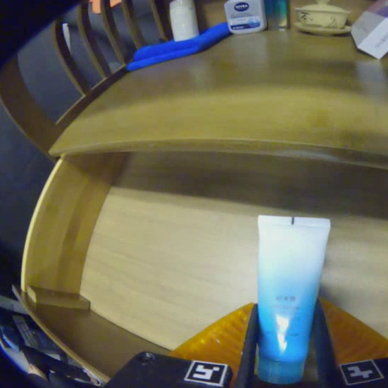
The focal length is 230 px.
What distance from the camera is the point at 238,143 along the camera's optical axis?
0.418 feet

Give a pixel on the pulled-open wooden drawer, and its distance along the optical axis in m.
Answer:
[170,268], 0.225 m

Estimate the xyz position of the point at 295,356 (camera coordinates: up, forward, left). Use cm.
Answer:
(-11.4, 9.3, -4.9)

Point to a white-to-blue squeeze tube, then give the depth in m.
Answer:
(287, 289), 0.105 m

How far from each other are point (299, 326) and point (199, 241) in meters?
0.14

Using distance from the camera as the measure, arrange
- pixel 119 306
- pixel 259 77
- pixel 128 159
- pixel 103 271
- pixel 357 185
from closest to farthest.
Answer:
pixel 259 77, pixel 357 185, pixel 119 306, pixel 103 271, pixel 128 159

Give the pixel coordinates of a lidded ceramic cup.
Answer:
[323,15]

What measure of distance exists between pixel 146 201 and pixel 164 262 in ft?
0.31

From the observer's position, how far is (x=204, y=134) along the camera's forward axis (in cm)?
14.2

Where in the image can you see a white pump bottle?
(182,13)

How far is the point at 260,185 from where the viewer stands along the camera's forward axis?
23.4cm

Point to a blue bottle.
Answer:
(276, 2)

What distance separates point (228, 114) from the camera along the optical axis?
144 mm

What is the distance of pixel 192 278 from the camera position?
21.0 centimetres

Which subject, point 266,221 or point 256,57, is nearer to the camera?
point 266,221

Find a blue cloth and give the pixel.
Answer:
(177, 48)

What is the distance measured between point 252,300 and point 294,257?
9.7 cm

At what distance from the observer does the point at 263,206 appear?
22.0cm

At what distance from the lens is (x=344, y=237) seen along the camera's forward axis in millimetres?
167

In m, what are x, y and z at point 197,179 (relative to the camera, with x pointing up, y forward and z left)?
(0.019, 0.272, -0.003)

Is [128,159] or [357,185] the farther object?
[128,159]

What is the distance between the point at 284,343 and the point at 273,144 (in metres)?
0.13

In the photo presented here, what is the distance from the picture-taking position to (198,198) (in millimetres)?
257
